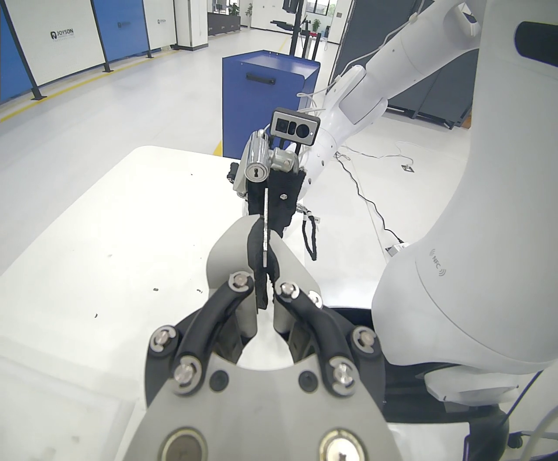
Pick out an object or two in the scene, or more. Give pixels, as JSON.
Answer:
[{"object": "thin metal key", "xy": [265, 214]}]

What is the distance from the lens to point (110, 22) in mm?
2964

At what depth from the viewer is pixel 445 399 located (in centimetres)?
33.3

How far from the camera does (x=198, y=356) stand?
0.06 m

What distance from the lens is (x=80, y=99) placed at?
236.9 cm

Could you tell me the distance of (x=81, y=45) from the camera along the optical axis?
262.8 centimetres

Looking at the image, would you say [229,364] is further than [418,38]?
No

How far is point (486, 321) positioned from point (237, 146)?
126.8cm

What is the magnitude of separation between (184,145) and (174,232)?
1.77m

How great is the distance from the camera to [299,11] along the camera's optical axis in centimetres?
188.2

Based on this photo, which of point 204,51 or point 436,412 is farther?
point 204,51

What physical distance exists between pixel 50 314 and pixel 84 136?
2271mm

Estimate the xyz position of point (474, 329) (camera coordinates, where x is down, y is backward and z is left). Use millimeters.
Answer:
(109, -221, -239)

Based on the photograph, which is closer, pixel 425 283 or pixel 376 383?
pixel 376 383

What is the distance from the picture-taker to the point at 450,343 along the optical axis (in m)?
0.25

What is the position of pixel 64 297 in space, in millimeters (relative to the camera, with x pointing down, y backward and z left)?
(114, -355, 366)

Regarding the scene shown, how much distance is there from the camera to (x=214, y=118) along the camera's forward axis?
2431mm

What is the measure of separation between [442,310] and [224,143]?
128.8cm
